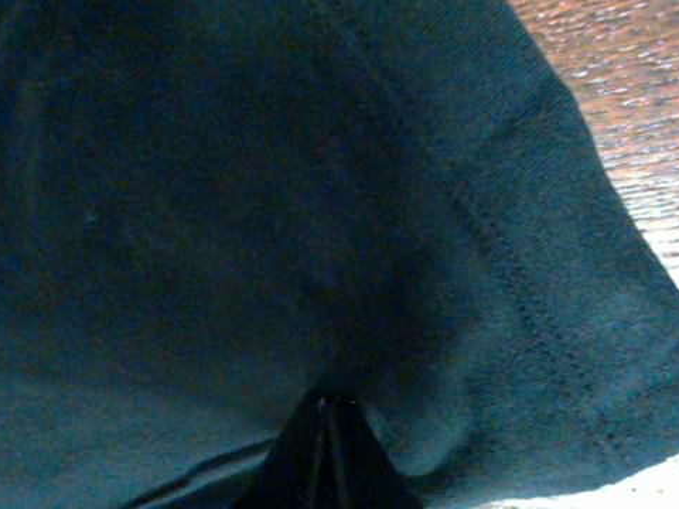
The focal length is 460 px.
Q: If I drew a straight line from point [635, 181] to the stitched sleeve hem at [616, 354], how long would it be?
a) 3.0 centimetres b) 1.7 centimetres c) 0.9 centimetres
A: a)
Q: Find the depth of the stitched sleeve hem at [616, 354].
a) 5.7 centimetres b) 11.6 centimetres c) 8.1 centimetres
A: c)
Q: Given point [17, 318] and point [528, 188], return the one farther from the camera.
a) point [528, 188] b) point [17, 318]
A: b)
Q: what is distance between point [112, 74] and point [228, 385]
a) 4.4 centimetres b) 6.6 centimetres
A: b)
